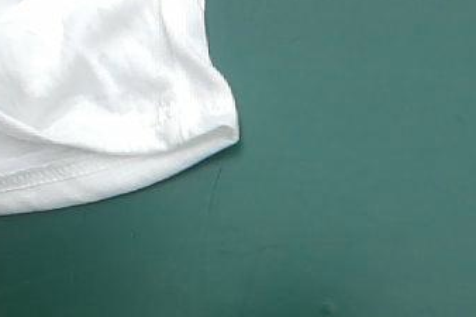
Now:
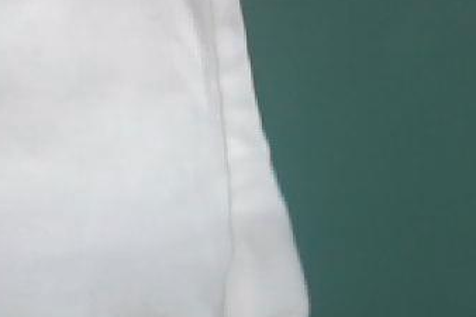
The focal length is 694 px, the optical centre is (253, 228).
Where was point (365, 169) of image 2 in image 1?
out of view
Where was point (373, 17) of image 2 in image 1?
out of view
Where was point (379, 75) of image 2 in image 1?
out of view
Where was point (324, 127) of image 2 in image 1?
out of view
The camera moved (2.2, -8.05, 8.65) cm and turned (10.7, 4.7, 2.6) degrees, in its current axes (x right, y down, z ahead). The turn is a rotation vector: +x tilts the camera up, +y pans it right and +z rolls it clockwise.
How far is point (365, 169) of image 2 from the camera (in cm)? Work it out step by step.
Same point in image 1: out of view, so can't triangulate
Depth by eye ~ 22.8 cm
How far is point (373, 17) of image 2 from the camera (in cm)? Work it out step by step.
Same point in image 1: out of view, so can't triangulate
Depth by eye ~ 24.8 cm
